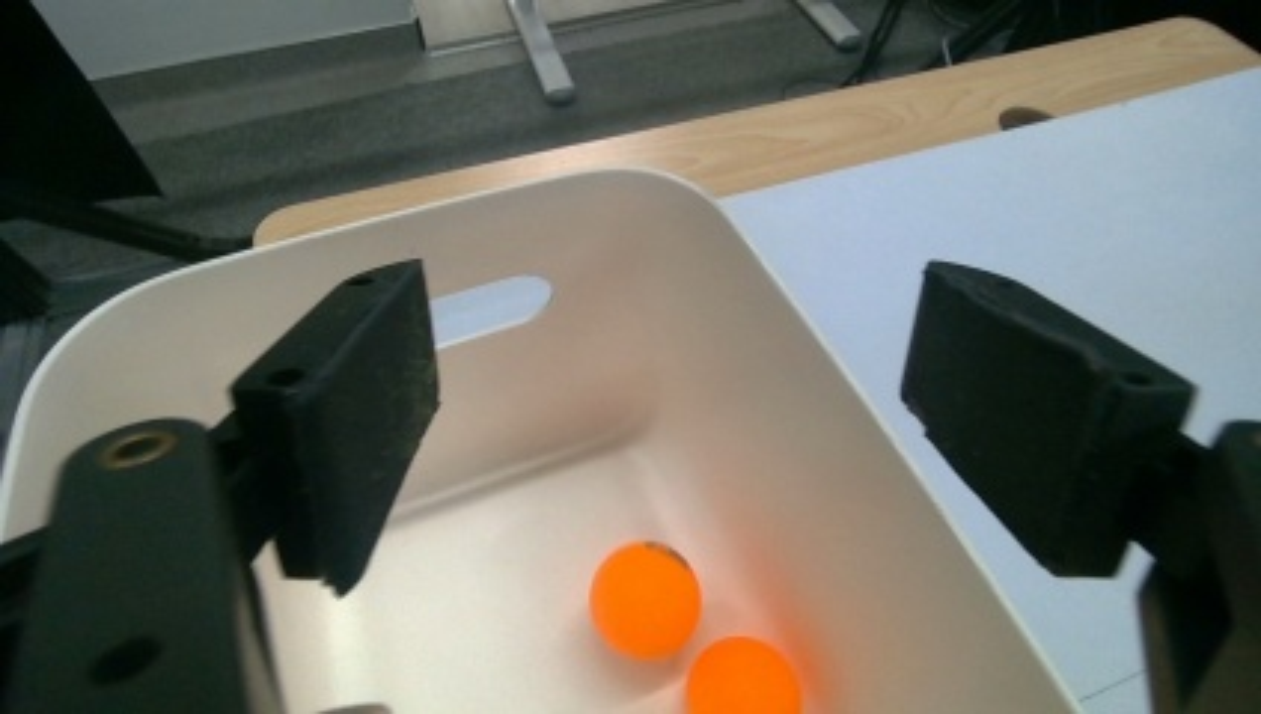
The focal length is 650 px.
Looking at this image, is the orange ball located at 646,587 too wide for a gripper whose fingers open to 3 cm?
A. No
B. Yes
B. Yes
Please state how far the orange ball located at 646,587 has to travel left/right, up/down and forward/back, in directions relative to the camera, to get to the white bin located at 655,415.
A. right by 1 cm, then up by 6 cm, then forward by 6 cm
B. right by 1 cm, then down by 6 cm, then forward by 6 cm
A. right by 1 cm, then up by 6 cm, then forward by 6 cm
